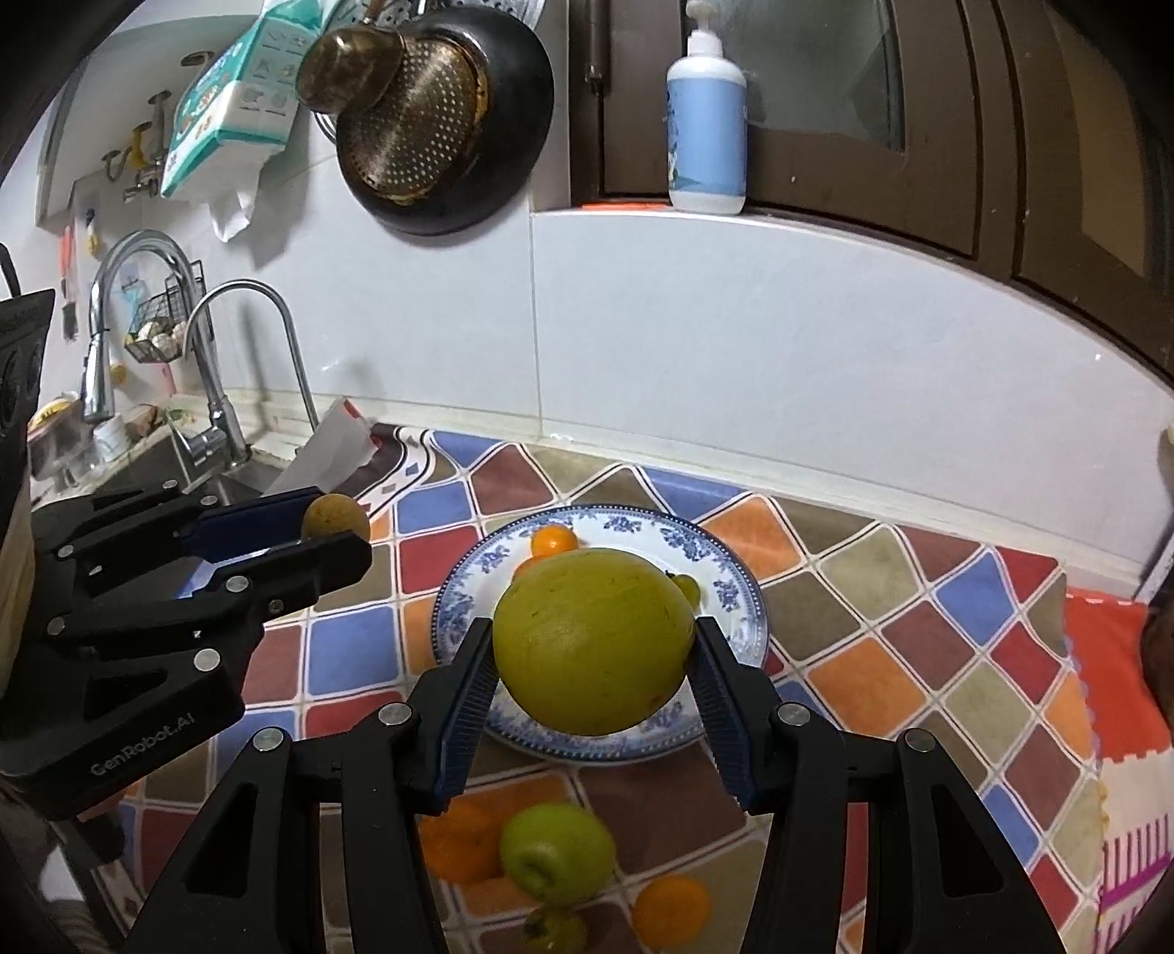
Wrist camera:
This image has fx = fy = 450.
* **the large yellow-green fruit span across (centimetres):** 4.8
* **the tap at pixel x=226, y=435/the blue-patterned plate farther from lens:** tap
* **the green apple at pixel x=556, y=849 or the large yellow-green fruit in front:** large yellow-green fruit
